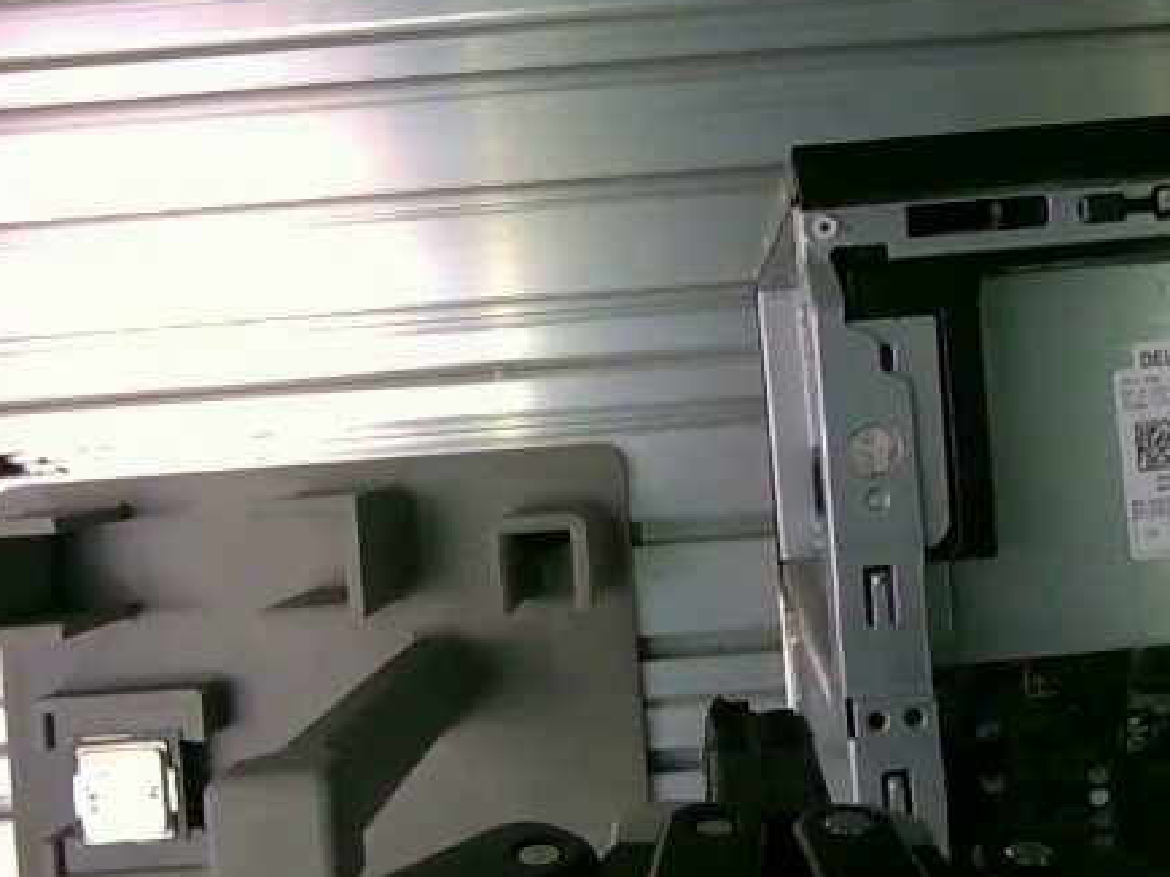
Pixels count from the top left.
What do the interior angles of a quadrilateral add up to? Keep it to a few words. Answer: 360 degrees
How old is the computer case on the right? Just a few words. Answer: Can't tell from the photo.
width of the cpu at pixel [125, 786] in cm? Use a full sentence. Answer: The real width of the cpu at pixel [125, 786] is roughly 3.5 cm.
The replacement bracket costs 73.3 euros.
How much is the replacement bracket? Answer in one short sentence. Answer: The replacement bracket costs 73.3 euros.
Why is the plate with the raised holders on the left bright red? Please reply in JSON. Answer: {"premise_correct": false, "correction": "The plate with the raised holders is grey, not bright red."}
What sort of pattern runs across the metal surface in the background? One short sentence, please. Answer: It has long, roughly horizontal grooves running across it.
